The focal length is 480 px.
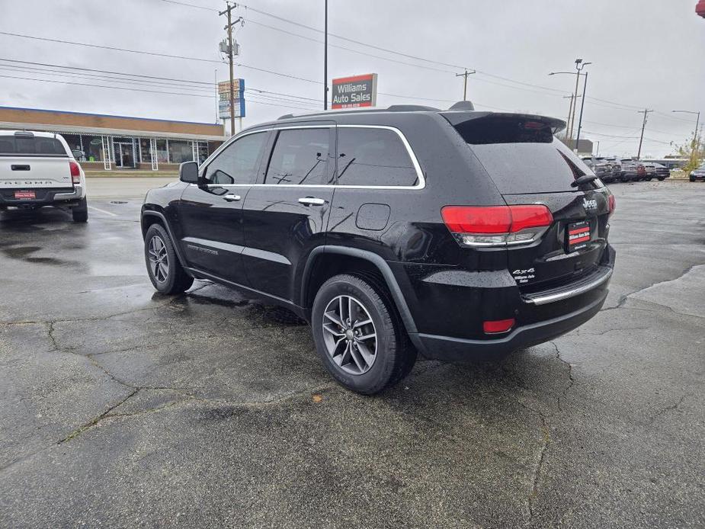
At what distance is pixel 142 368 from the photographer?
3424mm

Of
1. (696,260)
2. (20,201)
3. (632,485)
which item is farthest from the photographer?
(20,201)

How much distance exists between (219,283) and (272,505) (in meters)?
2.64

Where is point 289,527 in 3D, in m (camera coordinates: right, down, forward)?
(-0.27, 1.10, 2.00)

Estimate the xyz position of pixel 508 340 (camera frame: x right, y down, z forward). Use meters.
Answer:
(0.84, 0.41, 2.58)

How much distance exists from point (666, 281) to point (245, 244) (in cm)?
539

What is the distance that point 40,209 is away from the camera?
13391 mm

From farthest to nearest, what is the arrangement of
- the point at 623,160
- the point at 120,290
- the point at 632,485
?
the point at 623,160, the point at 120,290, the point at 632,485

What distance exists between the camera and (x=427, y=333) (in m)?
2.70

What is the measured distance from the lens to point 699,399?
10.2 ft

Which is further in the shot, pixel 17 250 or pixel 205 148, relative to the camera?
pixel 205 148

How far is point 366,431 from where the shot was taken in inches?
107

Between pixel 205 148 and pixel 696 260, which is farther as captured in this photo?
pixel 205 148

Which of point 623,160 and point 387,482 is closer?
point 387,482

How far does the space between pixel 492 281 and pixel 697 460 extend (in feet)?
4.62

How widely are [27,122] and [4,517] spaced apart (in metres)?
44.9

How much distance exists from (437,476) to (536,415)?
0.91 meters

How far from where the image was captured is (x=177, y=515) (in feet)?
6.76

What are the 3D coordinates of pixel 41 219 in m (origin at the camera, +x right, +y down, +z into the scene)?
(-7.47, -1.09, 11.47)

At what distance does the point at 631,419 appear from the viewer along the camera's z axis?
2.85 m

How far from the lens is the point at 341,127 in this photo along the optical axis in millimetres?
3305

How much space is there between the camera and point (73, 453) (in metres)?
2.45

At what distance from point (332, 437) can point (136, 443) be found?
1047 millimetres
